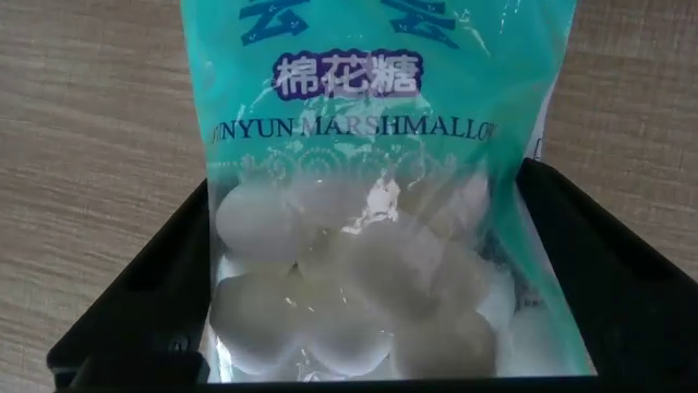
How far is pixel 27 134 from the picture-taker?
14.9 cm

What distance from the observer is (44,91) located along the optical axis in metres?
0.147

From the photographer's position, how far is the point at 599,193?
0.406ft

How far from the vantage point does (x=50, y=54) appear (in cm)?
14.6

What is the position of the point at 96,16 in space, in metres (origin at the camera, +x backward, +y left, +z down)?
(-0.142, 0.101, -0.072)

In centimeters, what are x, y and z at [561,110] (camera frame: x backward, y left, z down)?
(-12.3, -7.5, -2.9)

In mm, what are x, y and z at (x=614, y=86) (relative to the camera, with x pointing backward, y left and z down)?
(-118, -90, -36)

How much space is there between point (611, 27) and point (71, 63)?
203mm

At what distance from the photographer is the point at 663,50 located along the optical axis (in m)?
0.115

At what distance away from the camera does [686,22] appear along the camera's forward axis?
114mm

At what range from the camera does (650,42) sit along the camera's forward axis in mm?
116

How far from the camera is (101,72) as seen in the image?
14.3cm

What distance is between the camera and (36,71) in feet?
0.482
